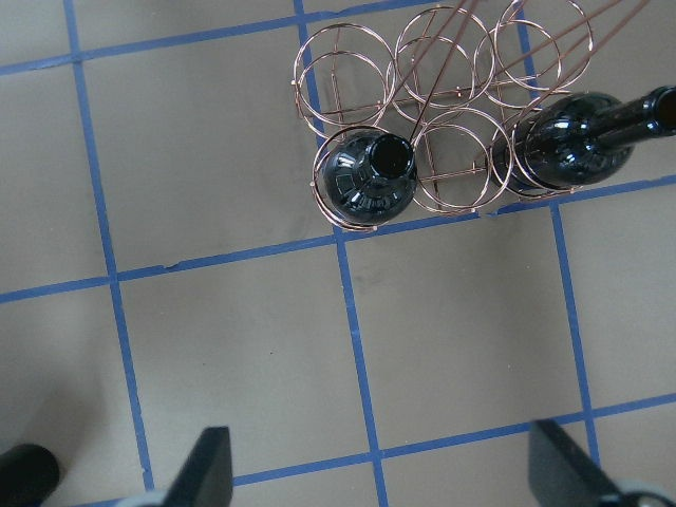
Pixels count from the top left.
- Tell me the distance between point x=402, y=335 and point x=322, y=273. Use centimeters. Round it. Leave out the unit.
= 11
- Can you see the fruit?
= no
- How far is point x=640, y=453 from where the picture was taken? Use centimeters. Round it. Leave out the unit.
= 54
